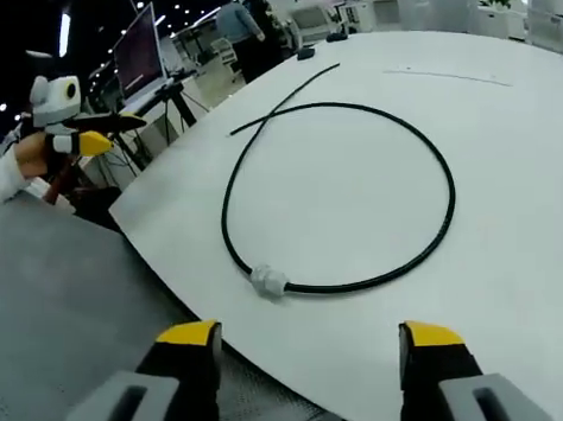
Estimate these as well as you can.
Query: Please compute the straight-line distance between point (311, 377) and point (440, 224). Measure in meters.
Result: around 0.163 meters
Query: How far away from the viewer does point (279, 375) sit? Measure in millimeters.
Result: around 155 millimeters
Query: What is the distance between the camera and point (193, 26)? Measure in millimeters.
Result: around 4501 millimeters
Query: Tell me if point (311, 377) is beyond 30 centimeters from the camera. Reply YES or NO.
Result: NO
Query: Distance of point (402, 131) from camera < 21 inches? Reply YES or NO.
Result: YES
